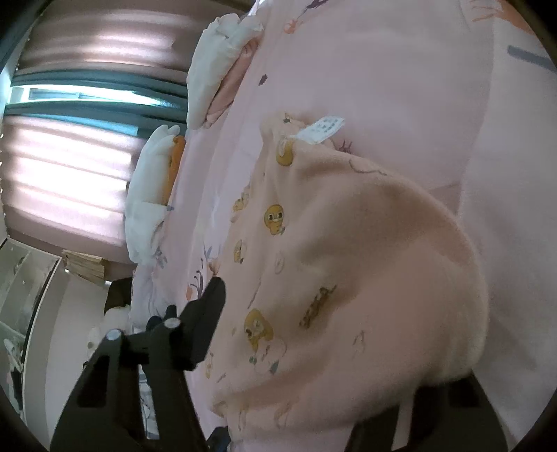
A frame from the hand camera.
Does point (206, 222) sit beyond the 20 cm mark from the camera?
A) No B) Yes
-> B
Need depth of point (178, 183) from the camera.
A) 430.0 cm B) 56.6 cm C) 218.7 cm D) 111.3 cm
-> B
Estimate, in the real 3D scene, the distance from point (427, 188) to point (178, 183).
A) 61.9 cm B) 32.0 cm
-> A
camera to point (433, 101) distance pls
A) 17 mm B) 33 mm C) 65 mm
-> C
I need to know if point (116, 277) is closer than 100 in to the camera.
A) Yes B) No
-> A
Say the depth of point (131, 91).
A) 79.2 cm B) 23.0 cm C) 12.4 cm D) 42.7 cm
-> A
